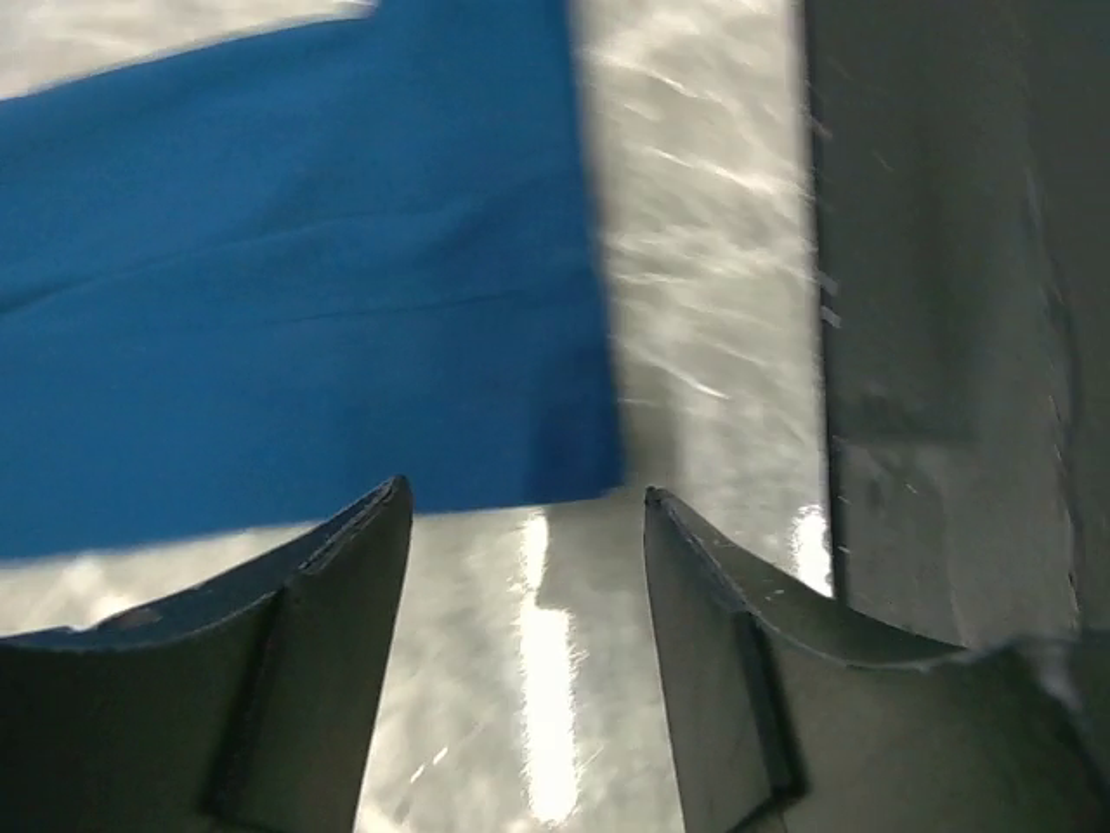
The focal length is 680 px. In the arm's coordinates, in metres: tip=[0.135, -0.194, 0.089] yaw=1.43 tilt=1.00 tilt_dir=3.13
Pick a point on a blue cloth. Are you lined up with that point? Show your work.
Blue cloth: pixel (299, 252)
Where the gripper would land if it went straight down: (585, 499)
Offset right in the image ≈ -0.107 m
Offset up in the image ≈ 0.090 m
Image right, in the arm's axes = (cos(yaw), sin(yaw)) = (cos(1.43), sin(1.43)) = (0.140, 0.990)
Image up, in the arm's axes = (-sin(yaw), cos(yaw)) = (-0.990, 0.140)
Move = offset right × image right + offset up × image up = -0.107 × (0.140, 0.990) + 0.090 × (-0.990, 0.140) = (-0.104, -0.093) m
Target = tip + move = (0.135, -0.194) + (-0.104, -0.093) = (0.031, -0.287) m
Distance to move = √((-0.104)² + (-0.093)²) = 0.140 m
Lined up (within 0.02 m)? 0.140 ≥ 0.02, so no
